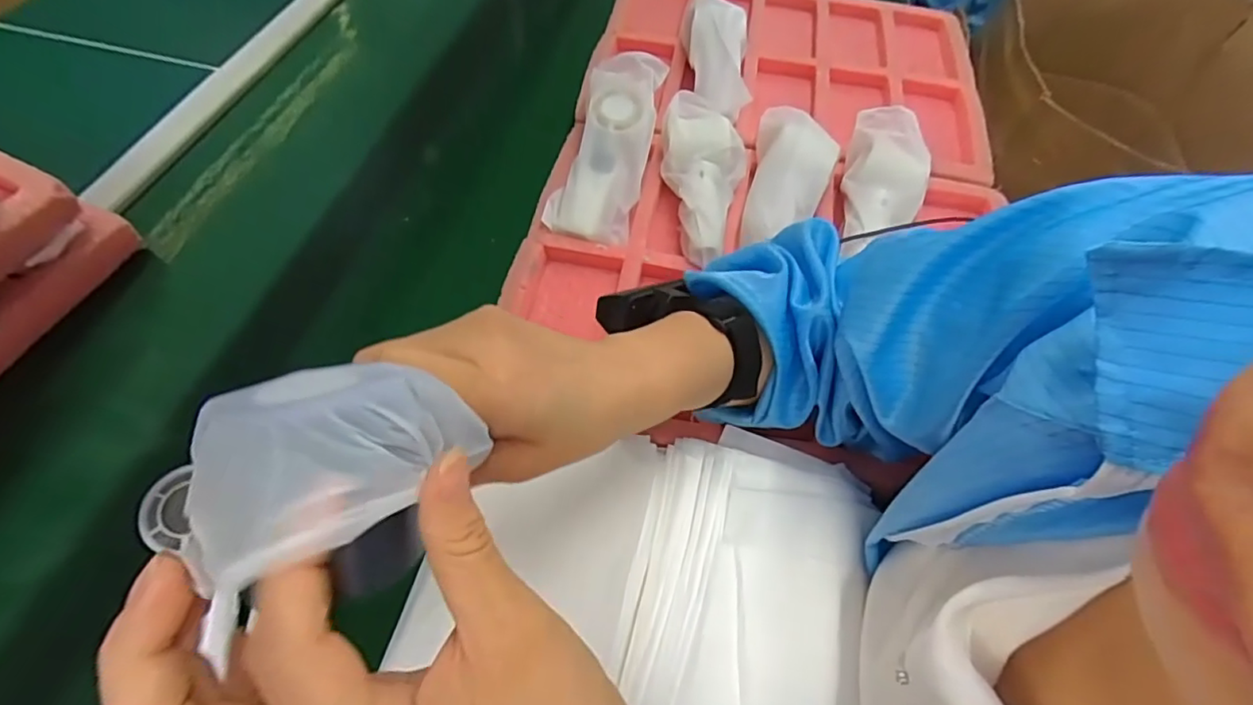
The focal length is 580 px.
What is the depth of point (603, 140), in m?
0.524
